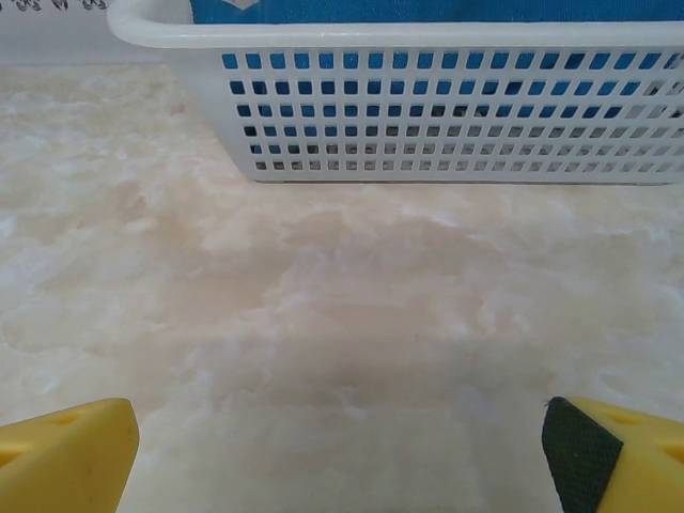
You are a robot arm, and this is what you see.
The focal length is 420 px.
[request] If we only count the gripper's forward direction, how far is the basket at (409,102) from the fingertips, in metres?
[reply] The basket at (409,102) is 0.142 m ahead.
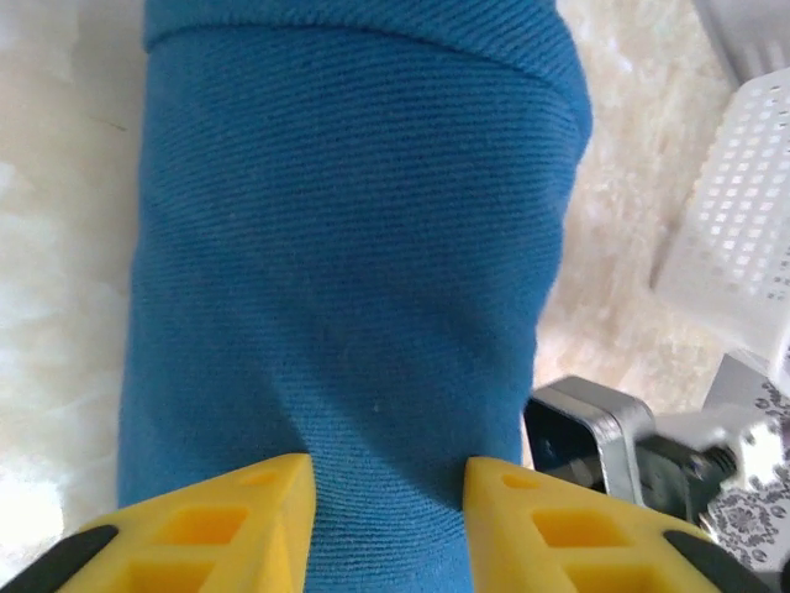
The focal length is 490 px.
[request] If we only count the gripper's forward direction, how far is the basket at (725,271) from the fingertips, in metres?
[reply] The basket at (725,271) is 0.260 m ahead.
